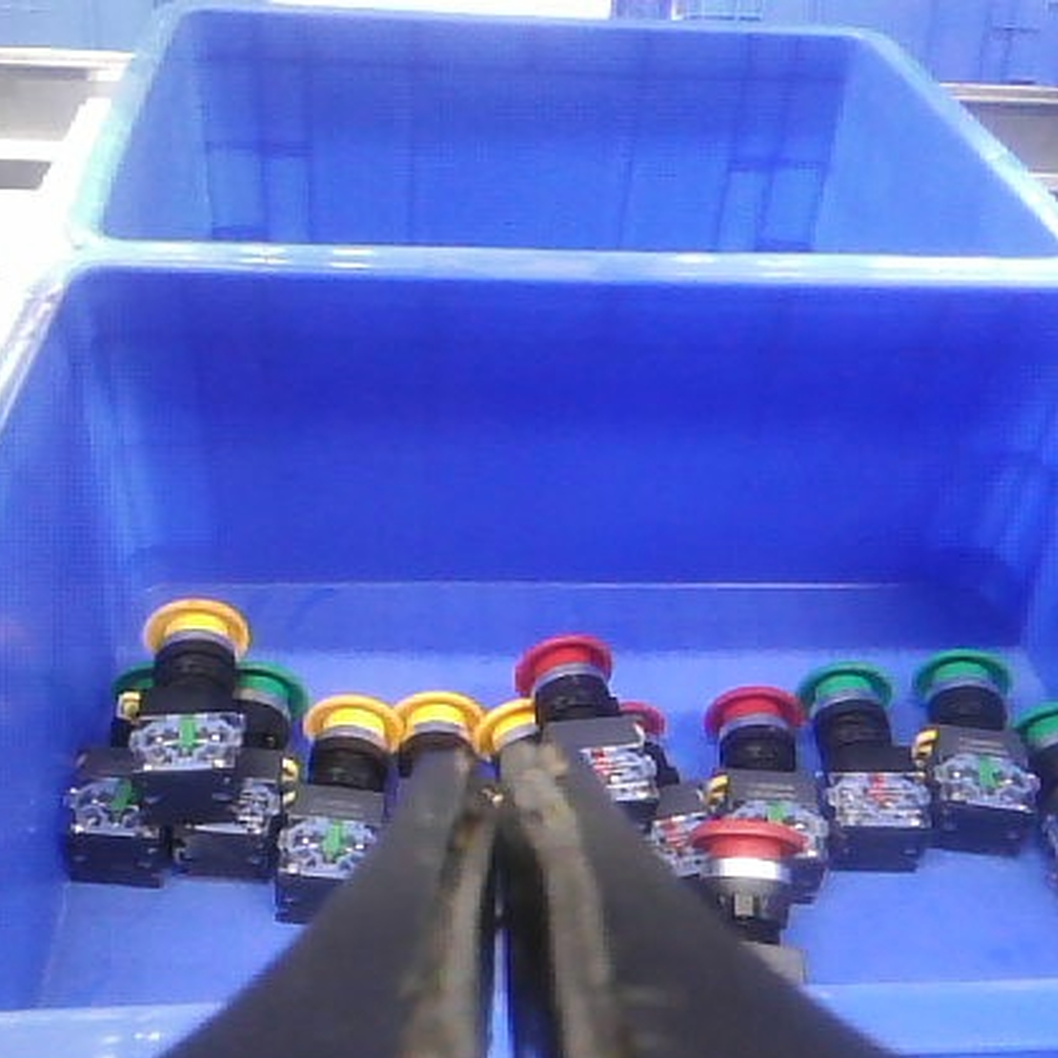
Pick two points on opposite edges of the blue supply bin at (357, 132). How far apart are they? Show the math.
True size ~ 43.0 cm
Opposite edges: (105, 130), (1016, 162)
Apparent size = sqrt((1016 - 105)**2 + (162 - 130)**2) = 912 px
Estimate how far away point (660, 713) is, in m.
0.52
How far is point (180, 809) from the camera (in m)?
0.42
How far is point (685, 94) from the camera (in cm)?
75.7
